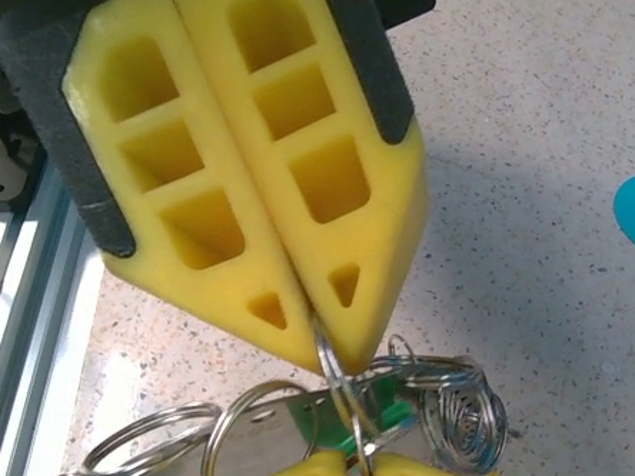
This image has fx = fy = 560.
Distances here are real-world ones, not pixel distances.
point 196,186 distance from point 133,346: 9.4 inches
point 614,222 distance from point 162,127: 13.2 inches
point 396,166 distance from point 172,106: 1.3 inches
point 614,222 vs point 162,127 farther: point 614,222
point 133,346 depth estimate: 11.8 inches
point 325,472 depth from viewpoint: 3.2 inches
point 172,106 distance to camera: 3.3 inches
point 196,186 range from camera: 3.3 inches
